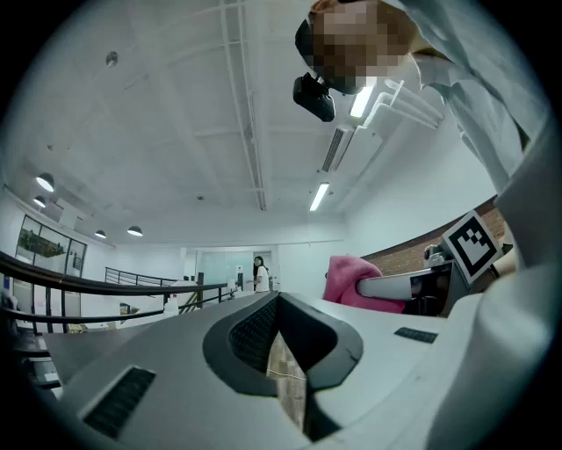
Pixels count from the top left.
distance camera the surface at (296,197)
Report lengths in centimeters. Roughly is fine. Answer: That's 413 cm.
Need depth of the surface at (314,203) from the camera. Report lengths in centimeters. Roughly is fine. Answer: Estimated at 333 cm.
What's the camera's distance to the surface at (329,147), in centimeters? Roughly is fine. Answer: Roughly 179 cm.
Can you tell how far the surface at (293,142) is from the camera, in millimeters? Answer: Estimated at 2346 mm.
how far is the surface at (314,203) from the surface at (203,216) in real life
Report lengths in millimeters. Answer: approx 3716 mm
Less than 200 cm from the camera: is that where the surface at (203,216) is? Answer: nope
